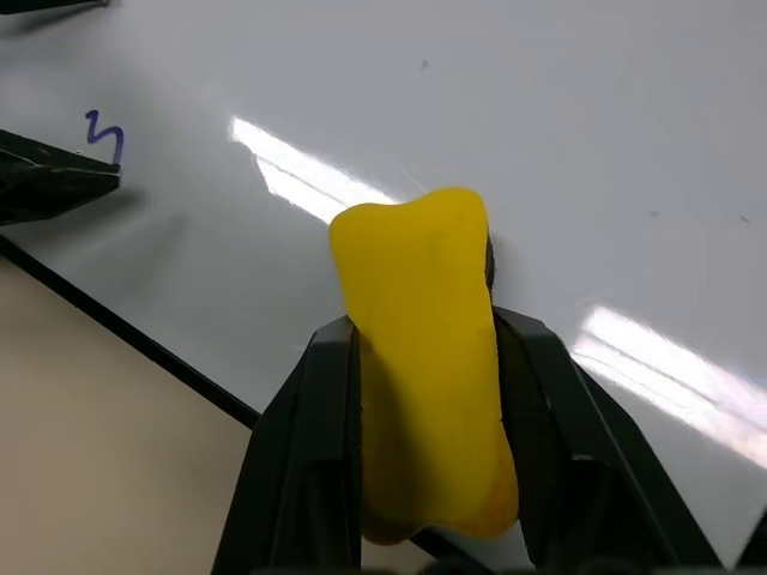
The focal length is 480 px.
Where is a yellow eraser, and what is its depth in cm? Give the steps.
Pixel: (422, 361)
Opposite edges: (405, 204), (442, 525)
Apparent size = √((442 - 405)² + (525 - 204)²) = 323 px
True size ≈ 6.3 cm
Depth = focal length × true size / apparent size = 480 × 6.3 / 323 = 9.4 cm
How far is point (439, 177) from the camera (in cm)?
12.1
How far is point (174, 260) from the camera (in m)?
0.13
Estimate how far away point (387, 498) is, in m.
0.09
